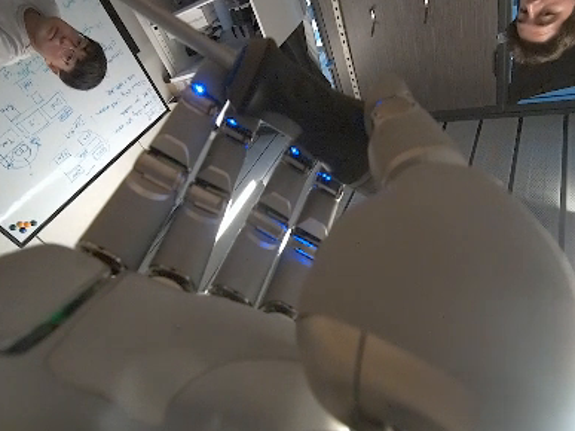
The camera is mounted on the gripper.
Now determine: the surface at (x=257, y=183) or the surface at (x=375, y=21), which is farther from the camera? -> The surface at (x=257, y=183)
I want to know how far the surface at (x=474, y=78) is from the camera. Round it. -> About 1.9 metres
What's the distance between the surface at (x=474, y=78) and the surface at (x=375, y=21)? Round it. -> About 0.7 metres
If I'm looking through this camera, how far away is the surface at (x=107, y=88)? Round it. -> About 2.0 metres
